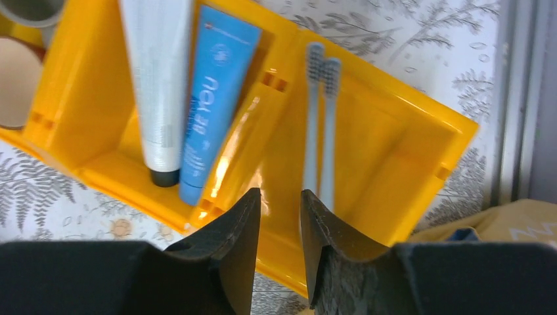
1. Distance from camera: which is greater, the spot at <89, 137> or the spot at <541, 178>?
The spot at <541, 178>
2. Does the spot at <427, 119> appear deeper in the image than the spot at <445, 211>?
No
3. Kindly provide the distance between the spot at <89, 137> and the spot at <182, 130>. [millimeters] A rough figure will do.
72 mm
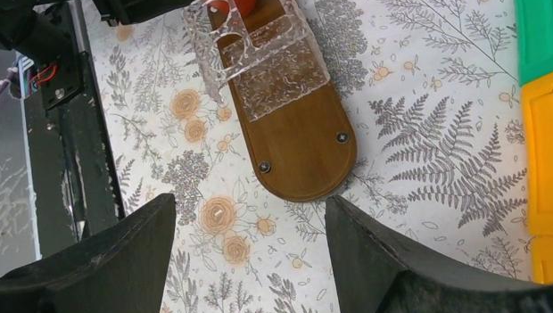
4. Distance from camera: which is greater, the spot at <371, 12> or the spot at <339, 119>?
The spot at <371, 12>
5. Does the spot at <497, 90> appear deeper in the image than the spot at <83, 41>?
No
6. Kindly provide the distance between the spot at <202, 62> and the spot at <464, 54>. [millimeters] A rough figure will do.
245 mm
